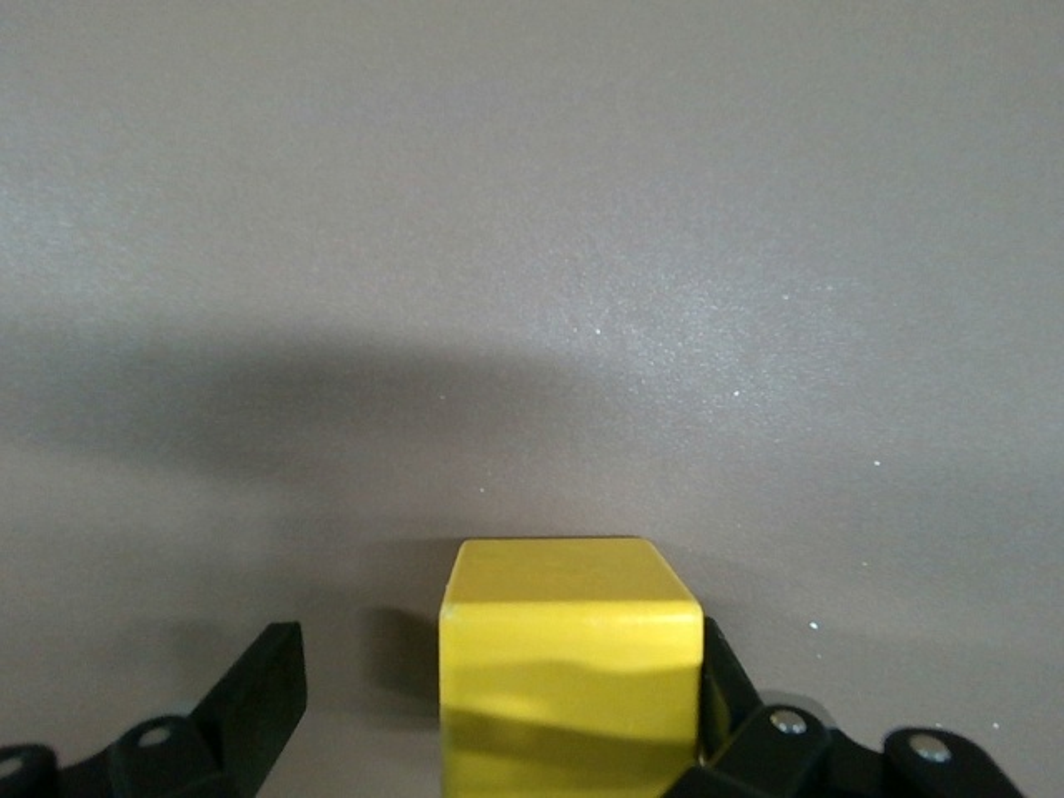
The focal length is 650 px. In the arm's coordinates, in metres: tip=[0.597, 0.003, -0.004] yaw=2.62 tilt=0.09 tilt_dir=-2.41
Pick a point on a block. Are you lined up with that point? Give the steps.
Block: at (569, 667)
Going straight down, the gripper lands at: (493, 635)
Error right in the image ≈ 0.015 m
Error up in the image ≈ 0.011 m (measured parallel to the ground, though from here the point appears below the landing spot)
Image right, in the arm's axes = (cos(yaw), sin(yaw)) = (cos(2.62), sin(2.62)) = (-0.867, 0.498)
Image up, in the arm's axes = (-sin(yaw), cos(yaw)) = (-0.498, -0.867)
Move = error right × image right + error up × image up = 0.015 × (-0.867, 0.498) + 0.011 × (-0.498, -0.867) = (-0.018, -0.002) m
New position = tip + move = (0.597, 0.003) + (-0.018, -0.002) = (0.579, 0.001) m
Distance to move = √((-0.018)² + (-0.002)²) = 0.018 m
Lined up (within 0.02 m)? 0.018 < 0.02, so yes
